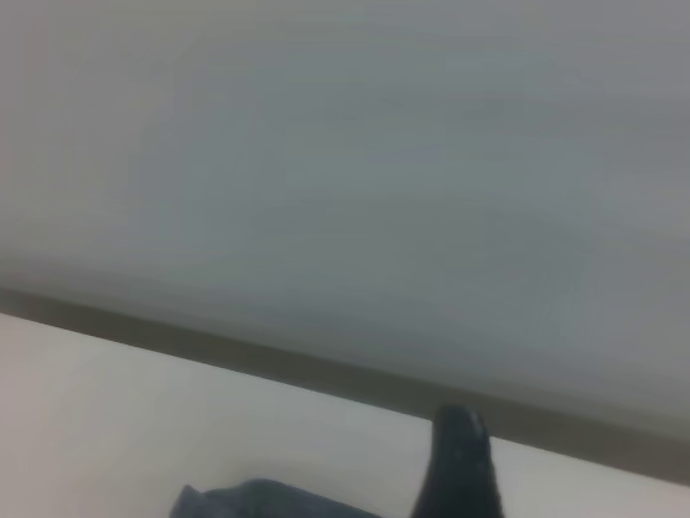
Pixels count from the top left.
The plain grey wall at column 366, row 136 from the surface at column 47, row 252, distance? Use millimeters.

~438 mm

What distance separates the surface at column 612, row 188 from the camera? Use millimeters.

Looks like 486 mm.

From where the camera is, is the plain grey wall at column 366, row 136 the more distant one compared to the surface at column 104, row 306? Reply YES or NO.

NO

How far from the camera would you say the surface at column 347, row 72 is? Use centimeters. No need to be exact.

Roughly 50 cm from the viewpoint.

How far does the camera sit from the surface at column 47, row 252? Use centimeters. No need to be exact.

81 cm, roughly.

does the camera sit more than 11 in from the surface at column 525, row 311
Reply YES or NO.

YES

